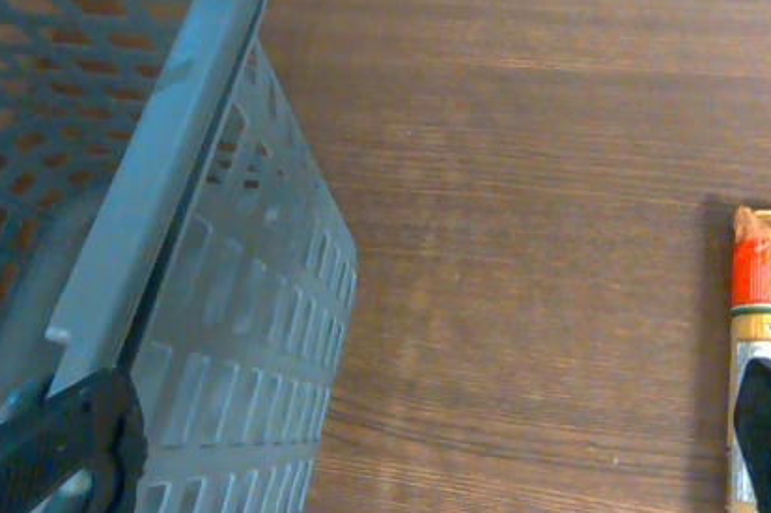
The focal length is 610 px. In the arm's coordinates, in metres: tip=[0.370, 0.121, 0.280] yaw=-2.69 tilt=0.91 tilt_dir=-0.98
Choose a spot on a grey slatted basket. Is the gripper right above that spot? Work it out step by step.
Grey slatted basket: at (60, 198)
Going straight down, the gripper lands at: (524, 449)
Gap right in the picture ≈ -0.314 m
Gap up in the picture ≈ 0.157 m
Picture right, in the arm's axes = (cos(yaw), sin(yaw)) = (cos(-2.69), sin(-2.69)) = (-0.900, -0.436)
Picture up, in the arm's axes = (-sin(yaw), cos(yaw)) = (0.436, -0.900)
Move = gap right · picture right + gap up · picture up = -0.314 · (-0.900, -0.436) + 0.157 · (0.436, -0.900) = (0.351, -0.004) m
Goal = tip + move = (0.370, 0.121) + (0.351, -0.004) = (0.721, 0.117) m
Distance to move = √(0.351² + (-0.004)²) = 0.351 m
Lined up (within 0.02 m)? 0.351 ≥ 0.02, so no
